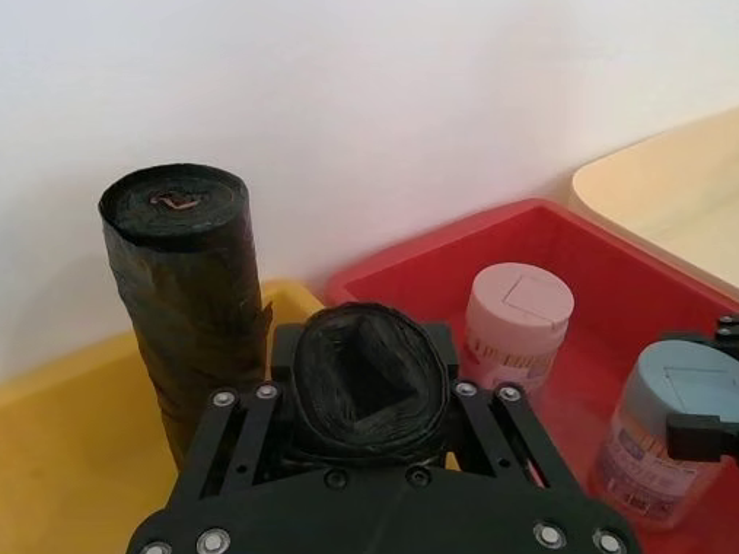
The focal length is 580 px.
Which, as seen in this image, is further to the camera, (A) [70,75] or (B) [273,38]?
(B) [273,38]

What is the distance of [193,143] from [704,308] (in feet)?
0.928

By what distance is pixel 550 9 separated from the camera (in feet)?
1.122

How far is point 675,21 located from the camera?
1.408ft

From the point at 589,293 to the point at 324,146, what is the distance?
20.7cm

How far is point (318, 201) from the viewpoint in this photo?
0.297 metres

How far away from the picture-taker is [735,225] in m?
0.527

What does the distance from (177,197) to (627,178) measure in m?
0.390

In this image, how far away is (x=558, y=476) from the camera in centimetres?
12.9

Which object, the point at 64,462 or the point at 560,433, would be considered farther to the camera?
the point at 560,433

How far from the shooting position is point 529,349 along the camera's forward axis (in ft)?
0.932

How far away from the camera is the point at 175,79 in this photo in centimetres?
22.1

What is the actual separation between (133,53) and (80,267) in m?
0.087

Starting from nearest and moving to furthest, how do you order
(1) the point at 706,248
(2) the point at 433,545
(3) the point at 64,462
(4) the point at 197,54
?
(2) the point at 433,545, (4) the point at 197,54, (3) the point at 64,462, (1) the point at 706,248

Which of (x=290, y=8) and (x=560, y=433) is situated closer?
(x=290, y=8)

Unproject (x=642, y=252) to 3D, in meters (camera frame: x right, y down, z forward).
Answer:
(0.165, -0.014, 0.355)

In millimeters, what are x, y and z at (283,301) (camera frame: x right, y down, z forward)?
(-46, 13, 304)

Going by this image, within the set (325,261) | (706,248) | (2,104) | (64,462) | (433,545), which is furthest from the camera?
(706,248)

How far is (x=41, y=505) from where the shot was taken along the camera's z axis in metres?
0.256

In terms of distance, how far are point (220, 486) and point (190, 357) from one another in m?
0.072

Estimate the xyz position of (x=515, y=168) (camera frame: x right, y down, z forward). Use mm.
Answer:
(98, -73, 393)

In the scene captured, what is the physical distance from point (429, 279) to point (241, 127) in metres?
0.154

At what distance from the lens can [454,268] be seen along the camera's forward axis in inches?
14.38
